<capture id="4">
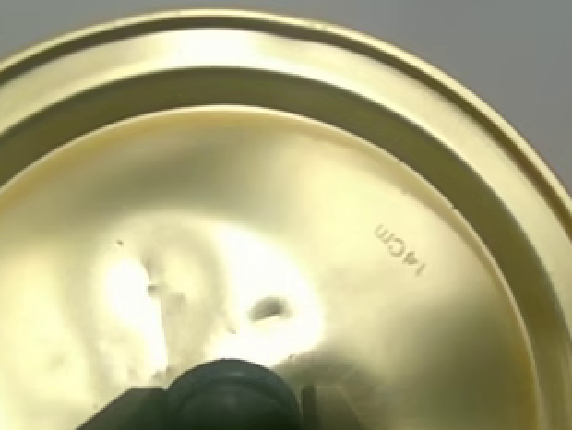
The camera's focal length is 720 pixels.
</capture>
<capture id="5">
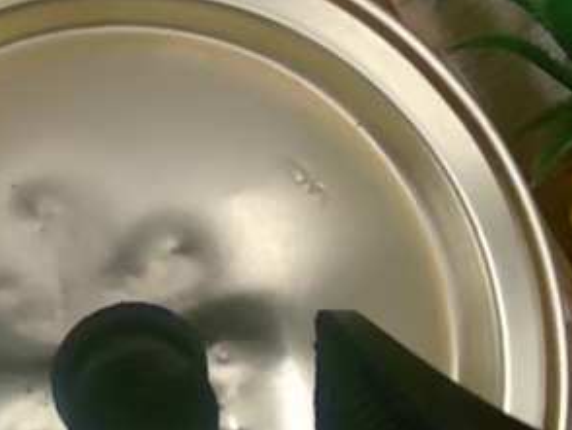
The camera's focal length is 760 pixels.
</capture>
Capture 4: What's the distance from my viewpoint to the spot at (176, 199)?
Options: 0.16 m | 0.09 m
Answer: 0.16 m
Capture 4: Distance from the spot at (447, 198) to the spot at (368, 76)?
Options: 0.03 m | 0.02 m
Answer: 0.03 m
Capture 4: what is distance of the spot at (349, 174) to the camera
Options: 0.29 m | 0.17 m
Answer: 0.17 m
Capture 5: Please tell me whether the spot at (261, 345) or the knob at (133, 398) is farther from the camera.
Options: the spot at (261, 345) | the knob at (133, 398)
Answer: the spot at (261, 345)
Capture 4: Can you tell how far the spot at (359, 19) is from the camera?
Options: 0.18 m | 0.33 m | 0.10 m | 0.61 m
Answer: 0.33 m
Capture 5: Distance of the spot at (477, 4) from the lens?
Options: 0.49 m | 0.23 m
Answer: 0.23 m
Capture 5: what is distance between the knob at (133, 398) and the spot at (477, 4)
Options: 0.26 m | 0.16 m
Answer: 0.16 m
